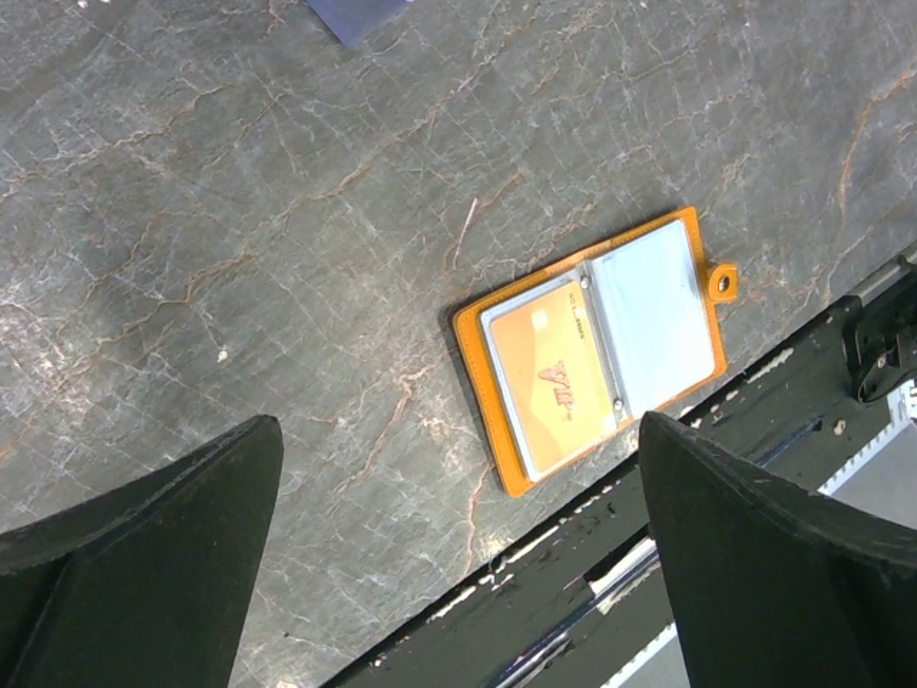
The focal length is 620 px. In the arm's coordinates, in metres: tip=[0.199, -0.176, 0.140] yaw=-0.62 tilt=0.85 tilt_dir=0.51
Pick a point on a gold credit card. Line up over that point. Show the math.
Gold credit card: pixel (542, 337)
Where the gripper would land: (324, 353)
Offset right in the picture ≈ 0.105 m
Offset up in the picture ≈ 0.003 m
Picture right, in the arm's axes = (cos(yaw), sin(yaw)) = (cos(-0.62), sin(-0.62)) = (0.814, -0.581)
Picture up, in the arm's axes = (-sin(yaw), cos(yaw)) = (0.581, 0.814)
Move = offset right · picture right + offset up · picture up = 0.105 · (0.814, -0.581) + 0.003 · (0.581, 0.814) = (0.087, -0.059) m
Target = tip + move = (0.199, -0.176) + (0.087, -0.059) = (0.286, -0.235) m
Distance to move = √(0.087² + (-0.059)²) = 0.105 m
Lined up already (within 0.02 m)? 0.105 ≥ 0.02, so no
